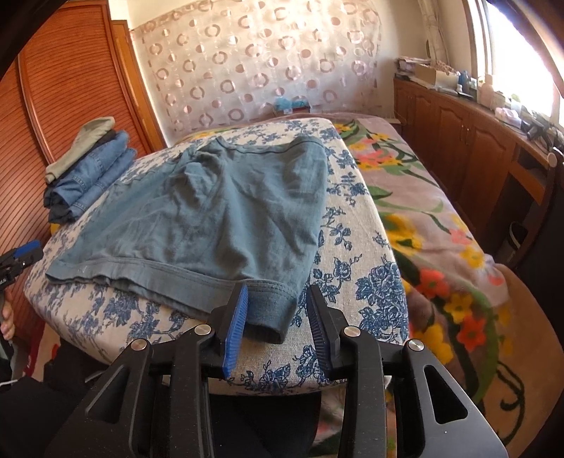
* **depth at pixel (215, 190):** 25.2 cm
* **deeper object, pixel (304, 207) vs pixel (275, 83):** pixel (275, 83)
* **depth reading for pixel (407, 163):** 73.7 cm
